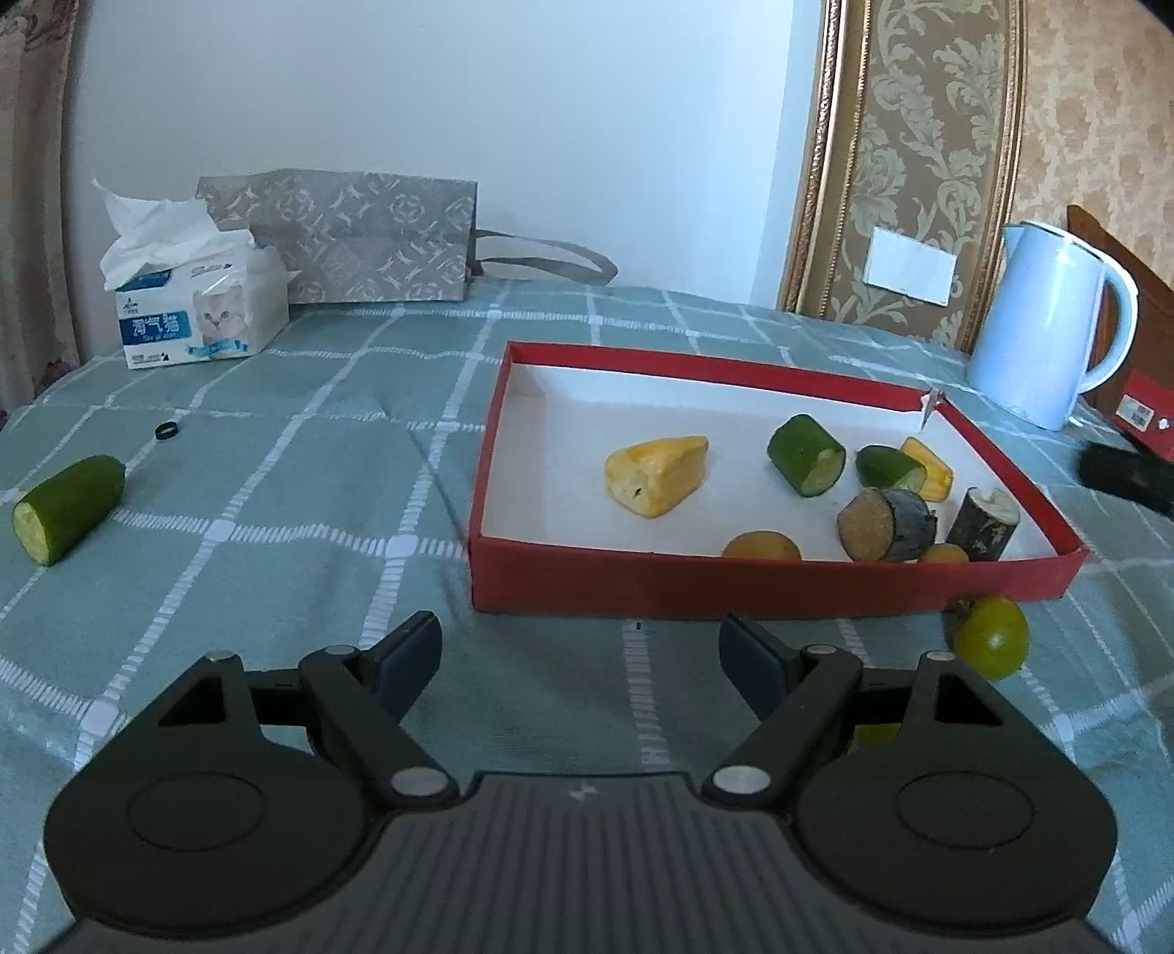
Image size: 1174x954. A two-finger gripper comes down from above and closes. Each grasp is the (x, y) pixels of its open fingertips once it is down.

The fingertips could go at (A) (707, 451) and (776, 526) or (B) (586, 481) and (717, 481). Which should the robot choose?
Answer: B

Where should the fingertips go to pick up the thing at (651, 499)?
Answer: [[575, 465], [729, 502]]

